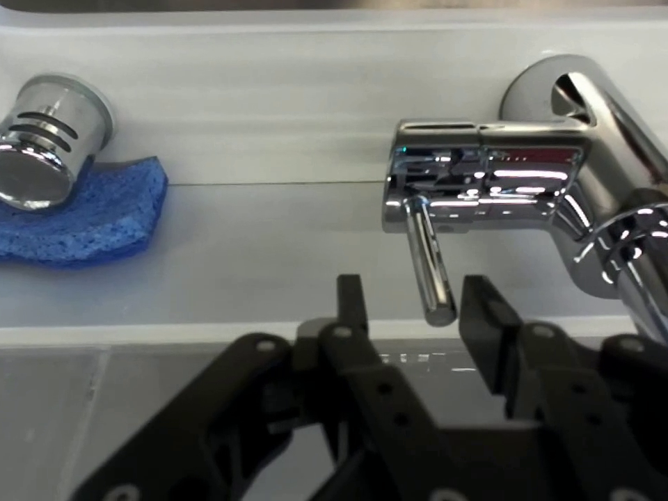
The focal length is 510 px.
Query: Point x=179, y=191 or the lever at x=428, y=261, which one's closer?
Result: lever at x=428, y=261
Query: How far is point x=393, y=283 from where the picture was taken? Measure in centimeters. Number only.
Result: 24.9
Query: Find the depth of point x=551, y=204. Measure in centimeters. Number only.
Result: 20.8
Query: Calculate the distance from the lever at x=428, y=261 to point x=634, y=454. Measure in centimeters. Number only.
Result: 10.7
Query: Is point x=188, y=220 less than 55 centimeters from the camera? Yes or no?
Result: yes
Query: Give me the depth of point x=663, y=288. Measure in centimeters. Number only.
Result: 17.4
